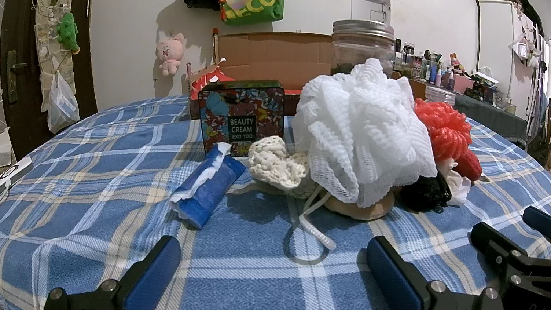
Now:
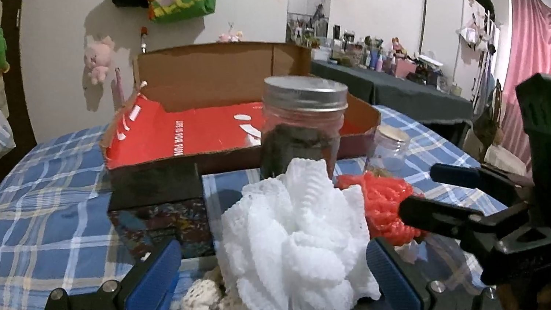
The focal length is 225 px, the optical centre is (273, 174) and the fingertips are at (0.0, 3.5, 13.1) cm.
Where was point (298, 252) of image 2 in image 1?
[362, 95]
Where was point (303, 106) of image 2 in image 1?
[362, 31]
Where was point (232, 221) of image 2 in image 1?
[309, 88]
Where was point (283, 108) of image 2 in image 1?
[346, 32]
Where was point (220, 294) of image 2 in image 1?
[288, 154]
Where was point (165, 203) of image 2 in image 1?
[252, 88]
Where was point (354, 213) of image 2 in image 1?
[405, 94]
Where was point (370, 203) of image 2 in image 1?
[420, 110]
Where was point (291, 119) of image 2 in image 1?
[352, 43]
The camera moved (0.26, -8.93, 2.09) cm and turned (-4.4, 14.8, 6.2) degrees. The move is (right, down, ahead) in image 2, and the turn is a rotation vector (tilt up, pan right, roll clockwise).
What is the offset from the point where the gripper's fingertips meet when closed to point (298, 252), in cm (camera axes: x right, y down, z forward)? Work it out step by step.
Same point in image 1: (362, 95)
Lens distortion: too large to triangulate
Depth: about 9.3 cm
Right of the camera: about 1.1 cm
Down from the camera: about 3.4 cm
From the fingertips = (right, down, depth) - fingertips = (1.1, 3.4, 9.3) - (0.0, 3.5, 13.1) = (1.1, -0.1, -3.8) cm
Between the fingers? maybe
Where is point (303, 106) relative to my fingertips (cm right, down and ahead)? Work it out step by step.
Same point in image 1: (362, 31)
Lens distortion: too large to triangulate
Depth: about 12.2 cm
Right of the camera = (x - centre x) * depth / focal length = (303 - 273) * 12.2 / 225 = 1.6 cm
Down from the camera = (y - centre y) * depth / focal length = (106 - 174) * 12.2 / 225 = -3.7 cm
From the fingertips = (right, down, depth) - fingertips = (1.6, -3.7, 12.2) - (0.0, 3.5, 13.1) = (1.6, -7.2, -0.9) cm
Between the fingers? no
